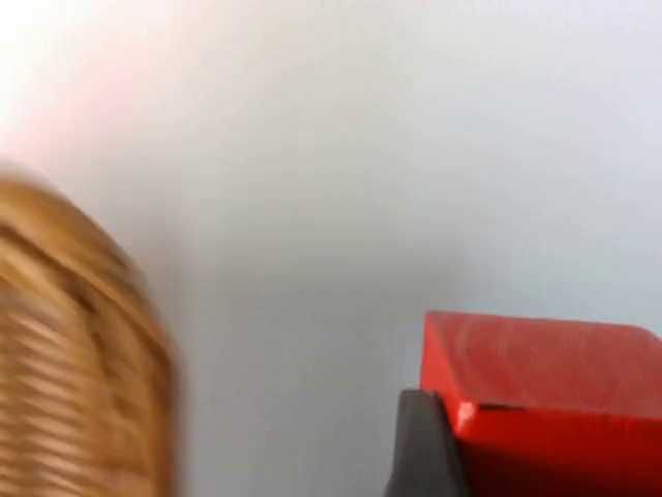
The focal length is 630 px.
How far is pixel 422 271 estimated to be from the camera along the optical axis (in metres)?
0.258

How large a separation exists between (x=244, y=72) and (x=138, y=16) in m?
0.048

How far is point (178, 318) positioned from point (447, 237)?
11.8 cm

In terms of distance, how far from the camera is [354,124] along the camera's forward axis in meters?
0.253

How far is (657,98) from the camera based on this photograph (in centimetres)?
24.4

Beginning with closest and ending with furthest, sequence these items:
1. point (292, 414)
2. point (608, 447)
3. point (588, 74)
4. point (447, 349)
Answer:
point (608, 447)
point (447, 349)
point (588, 74)
point (292, 414)

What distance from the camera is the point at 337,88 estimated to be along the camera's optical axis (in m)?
0.252

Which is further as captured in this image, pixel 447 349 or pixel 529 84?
pixel 529 84

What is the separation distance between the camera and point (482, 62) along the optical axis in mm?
247

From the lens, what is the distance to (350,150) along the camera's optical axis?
0.836 feet

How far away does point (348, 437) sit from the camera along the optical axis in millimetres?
268

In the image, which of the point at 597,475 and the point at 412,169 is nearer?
the point at 597,475

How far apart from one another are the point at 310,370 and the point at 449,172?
100 mm

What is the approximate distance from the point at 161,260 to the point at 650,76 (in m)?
0.207

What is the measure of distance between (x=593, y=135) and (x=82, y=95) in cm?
20.5

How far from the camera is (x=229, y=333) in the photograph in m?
0.267

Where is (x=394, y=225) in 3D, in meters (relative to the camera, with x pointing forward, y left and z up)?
(0.257, -0.026, 0.017)

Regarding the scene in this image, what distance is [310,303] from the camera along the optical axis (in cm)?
26.3

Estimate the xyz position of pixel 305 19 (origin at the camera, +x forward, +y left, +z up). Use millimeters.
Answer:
(250, 10, 97)

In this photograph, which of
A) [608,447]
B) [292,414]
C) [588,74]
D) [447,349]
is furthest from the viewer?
[292,414]

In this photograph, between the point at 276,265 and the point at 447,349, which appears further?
the point at 276,265

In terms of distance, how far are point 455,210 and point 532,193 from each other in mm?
30

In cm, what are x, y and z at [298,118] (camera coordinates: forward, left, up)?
(25.5, 1.3, 6.0)
